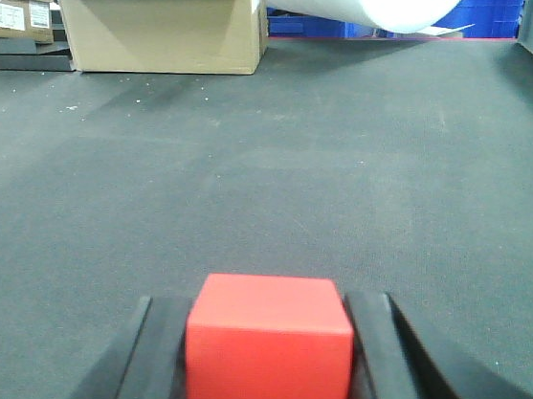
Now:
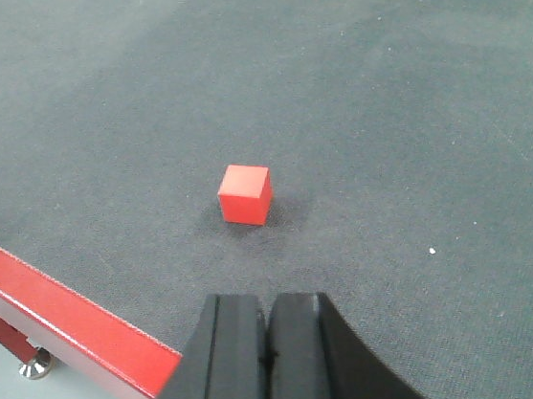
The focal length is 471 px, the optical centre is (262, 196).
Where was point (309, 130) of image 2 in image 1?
[156, 240]
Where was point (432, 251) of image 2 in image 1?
hidden
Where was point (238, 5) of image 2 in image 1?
[95, 153]
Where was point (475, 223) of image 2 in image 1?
hidden
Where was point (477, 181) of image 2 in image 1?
[284, 259]
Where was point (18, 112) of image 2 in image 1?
out of view
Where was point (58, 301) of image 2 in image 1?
out of view
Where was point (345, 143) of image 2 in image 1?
[186, 245]
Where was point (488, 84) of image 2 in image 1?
[290, 194]
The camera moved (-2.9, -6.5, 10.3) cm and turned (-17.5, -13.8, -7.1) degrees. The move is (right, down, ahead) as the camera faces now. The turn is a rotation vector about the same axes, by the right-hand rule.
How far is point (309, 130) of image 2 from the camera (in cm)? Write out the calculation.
Match in image 1: (156, 240)
Lens distortion: small
Corrected for the turn = (156, 240) rotated by (17.5, 13.8, 7.1) degrees = (275, 88)
Disparity in y = 88 - 130 = -42 px
Pixels from centre = 88 - 196 = -108 px
Depth = (focal length × move down - pixels from centre × move ahead) / disparity = (471 × (-6.5) - (-108) × 10.3) / (-42) = (-3061.5 - (-1112.4)) / (-42) = -1949.1 / (-42) = 46.4 cm
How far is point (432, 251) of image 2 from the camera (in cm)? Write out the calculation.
Match in image 1: hidden, so can't triangulate
Depth by eye ≈ 35.2 cm
